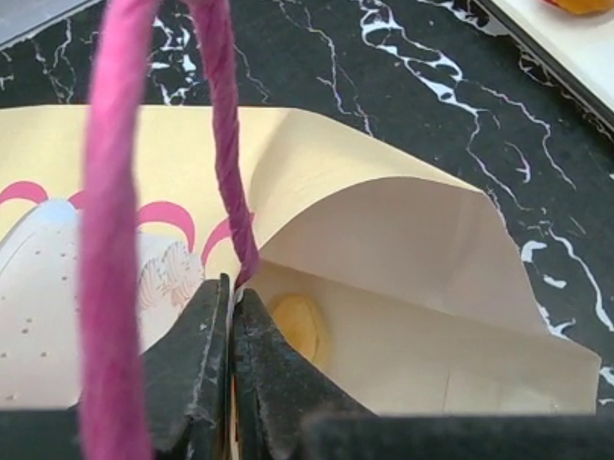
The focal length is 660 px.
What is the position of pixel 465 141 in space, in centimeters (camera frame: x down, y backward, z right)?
(-5.2, -39.4, 9.1)

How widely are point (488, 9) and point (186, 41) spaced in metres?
0.193

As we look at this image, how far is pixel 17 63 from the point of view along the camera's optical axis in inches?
17.19

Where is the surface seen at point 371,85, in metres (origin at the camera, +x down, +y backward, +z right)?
(-0.090, -0.413, 0.039)

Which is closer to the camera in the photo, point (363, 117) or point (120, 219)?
point (120, 219)

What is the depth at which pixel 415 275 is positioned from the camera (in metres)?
0.183

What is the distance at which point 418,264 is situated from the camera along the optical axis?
0.592 feet

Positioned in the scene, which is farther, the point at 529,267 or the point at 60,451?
the point at 529,267

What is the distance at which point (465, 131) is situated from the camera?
0.398 meters

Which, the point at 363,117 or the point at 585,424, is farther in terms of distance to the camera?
the point at 363,117

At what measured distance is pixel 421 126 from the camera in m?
0.400

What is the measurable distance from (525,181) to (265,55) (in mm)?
178

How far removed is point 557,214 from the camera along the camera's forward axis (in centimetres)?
37.4

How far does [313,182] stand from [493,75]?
0.290m

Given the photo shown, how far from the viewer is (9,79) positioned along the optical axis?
431 mm

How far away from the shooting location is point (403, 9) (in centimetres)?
43.6

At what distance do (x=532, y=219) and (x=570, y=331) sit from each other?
6.4 cm
